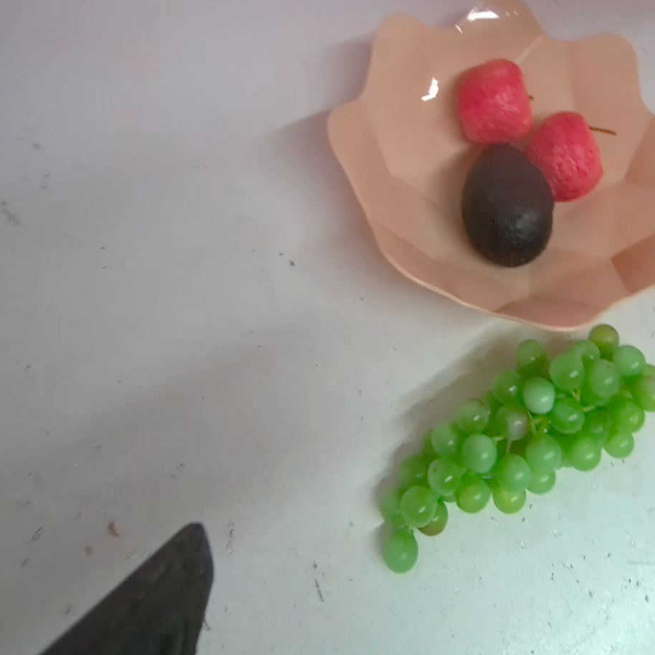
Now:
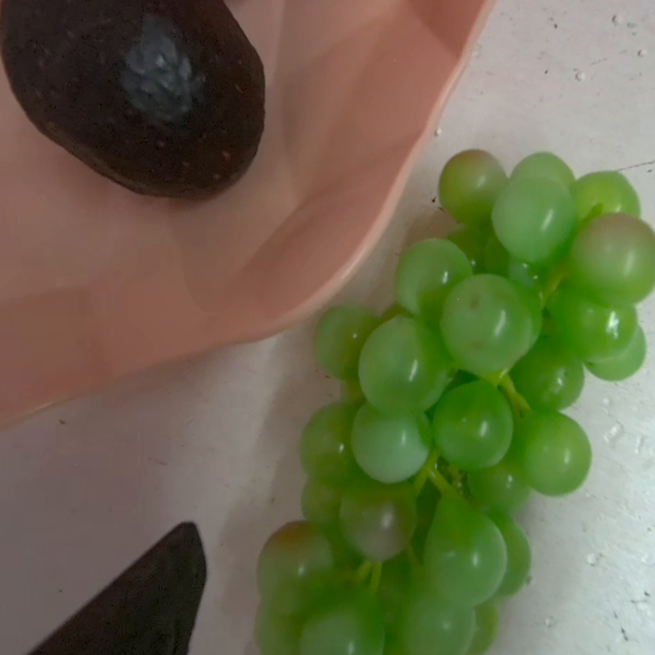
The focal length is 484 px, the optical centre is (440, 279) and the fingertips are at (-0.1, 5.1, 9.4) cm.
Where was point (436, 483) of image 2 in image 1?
[543, 423]
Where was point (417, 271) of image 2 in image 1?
[582, 348]
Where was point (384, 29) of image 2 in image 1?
[595, 262]
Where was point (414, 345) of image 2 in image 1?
[579, 366]
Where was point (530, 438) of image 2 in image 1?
[578, 439]
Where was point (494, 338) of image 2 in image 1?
[605, 383]
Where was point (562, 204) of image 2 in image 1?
[641, 364]
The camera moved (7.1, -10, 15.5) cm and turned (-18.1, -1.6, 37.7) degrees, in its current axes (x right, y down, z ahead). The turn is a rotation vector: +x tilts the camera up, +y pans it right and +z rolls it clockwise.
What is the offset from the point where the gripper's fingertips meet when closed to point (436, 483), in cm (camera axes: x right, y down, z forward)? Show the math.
Same point in image 1: (543, 423)
Lens distortion: small
Without the rotation = (543, 423) rotated by (18.1, 1.6, -37.7) degrees = (572, 182)
Parallax in y = 182 − 483 = -301 px
Pixels from centre = 182 − 279 = -97 px
Depth = (focal length × move down − pixels from centre × move ahead) ÷ parallax = (484 × (-10) − (-97) × 15.5) ÷ (-301) = (-4840 − (-1503.5)) ÷ (-301) = -3336.5 ÷ (-301) = 11.1 cm
Right of the camera ≈ -0.1 cm
Down from the camera ≈ 4.4 cm
From the fingertips = (right, down, depth) − fingertips = (-0.1, 4.4, 11.1) − (-0.1, 5.1, 9.4) = (0.0, -0.7, 1.7) cm
Is that point where the fingertips would close? no
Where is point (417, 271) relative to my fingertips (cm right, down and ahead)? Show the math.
Same point in image 1: (582, 348)
Lens distortion: small
Without the rotation = (582, 348) rotated by (18.1, 1.6, -37.7) degrees = (564, 93)
Parallax in y = 93 − 271 = -178 px
Pixels from centre = 93 − 279 = -186 px
Depth = (focal length × move down − pixels from centre × move ahead) ÷ parallax = (484 × (-10) − (-186) × 15.5) ÷ (-178) = (-4840 − (-2883)) ÷ (-178) = -1957 ÷ (-178) = 11.0 cm
Right of the camera = (x − centre x) × depth ÷ focal length = (417 − 440) × 11.0 ÷ 484 = -0.5 cm
Down from the camera = (y − centre y) × depth ÷ focal length = (271 − 279) × 11.0 ÷ 484 = -0.2 cm
From the fingertips = (right, down, depth) − fingertips = (-0.5, -0.2, 11.0) − (-0.1, 5.1, 9.4) = (-0.4, -5.3, 1.6) cm
Is that point where the fingertips would close? no
